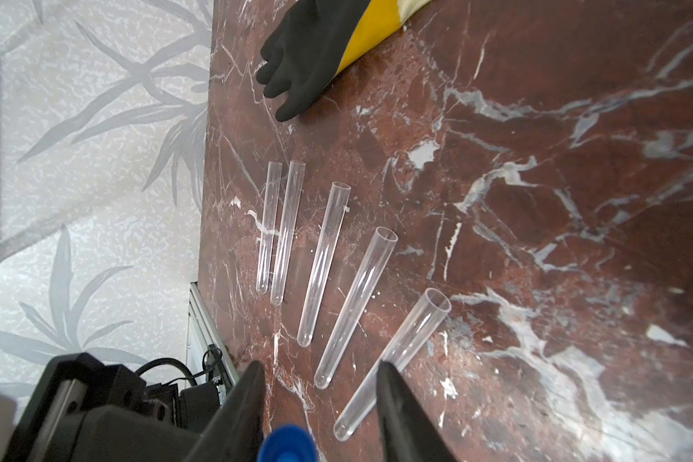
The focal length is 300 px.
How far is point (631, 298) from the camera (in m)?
0.108
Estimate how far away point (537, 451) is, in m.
0.132
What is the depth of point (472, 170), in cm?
15.8
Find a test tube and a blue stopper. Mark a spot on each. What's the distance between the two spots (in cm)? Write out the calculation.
Test tube: pixel (335, 209), depth ≈ 24.7 cm
Blue stopper: pixel (287, 450), depth ≈ 8.0 cm
Difference across the image ≈ 5.9 cm
Depth difference = 24.7 - 8.0 = 16.7 cm
Total distance = √(difference across the image² + depth difference²) = √(5.9² + 16.7²) = 17.7 cm
